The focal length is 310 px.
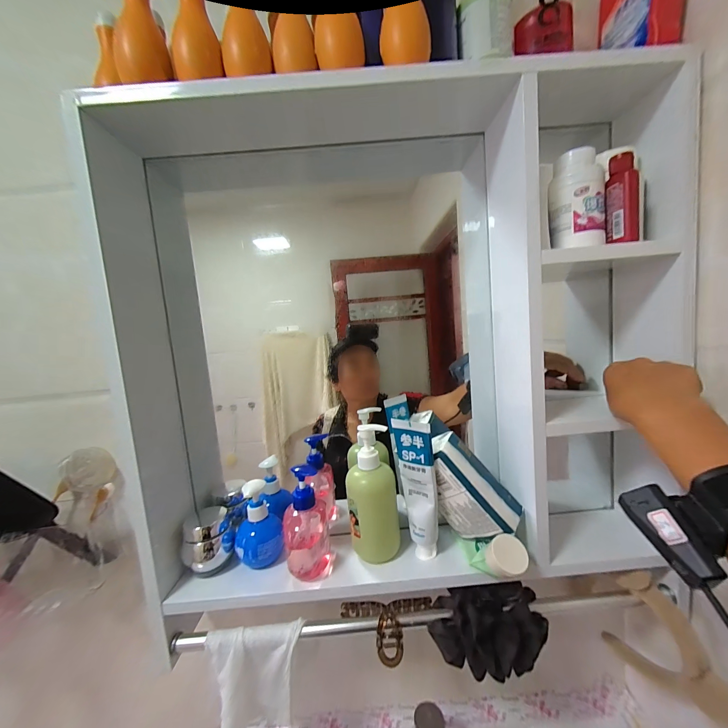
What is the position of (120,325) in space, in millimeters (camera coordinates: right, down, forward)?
(-288, -45, 363)

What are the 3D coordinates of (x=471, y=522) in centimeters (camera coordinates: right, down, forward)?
(14.4, 21.2, 41.0)

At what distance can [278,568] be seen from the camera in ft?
1.423

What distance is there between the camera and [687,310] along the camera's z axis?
37.6 centimetres

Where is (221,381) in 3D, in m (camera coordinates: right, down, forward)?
(-0.865, 0.106, 1.866)

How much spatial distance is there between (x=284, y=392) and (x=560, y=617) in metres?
1.732

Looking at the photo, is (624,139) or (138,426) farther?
(624,139)

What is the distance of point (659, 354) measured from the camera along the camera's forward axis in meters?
0.396

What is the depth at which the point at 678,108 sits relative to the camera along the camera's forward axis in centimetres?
34.4

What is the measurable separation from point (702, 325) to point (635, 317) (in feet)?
0.231

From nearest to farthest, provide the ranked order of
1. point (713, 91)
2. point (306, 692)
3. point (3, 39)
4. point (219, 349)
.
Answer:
point (713, 91), point (3, 39), point (306, 692), point (219, 349)

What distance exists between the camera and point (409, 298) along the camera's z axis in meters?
1.929

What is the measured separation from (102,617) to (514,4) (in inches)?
43.36

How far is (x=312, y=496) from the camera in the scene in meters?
0.422

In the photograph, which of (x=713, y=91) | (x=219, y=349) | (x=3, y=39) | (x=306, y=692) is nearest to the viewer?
(x=713, y=91)

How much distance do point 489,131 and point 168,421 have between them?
0.606 m

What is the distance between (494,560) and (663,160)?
522mm

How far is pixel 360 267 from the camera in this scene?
1797mm

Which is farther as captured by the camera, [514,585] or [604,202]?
[514,585]

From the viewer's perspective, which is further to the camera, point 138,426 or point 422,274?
point 422,274

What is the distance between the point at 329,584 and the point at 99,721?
63.3 cm

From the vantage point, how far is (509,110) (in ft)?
1.212

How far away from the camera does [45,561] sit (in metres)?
0.490
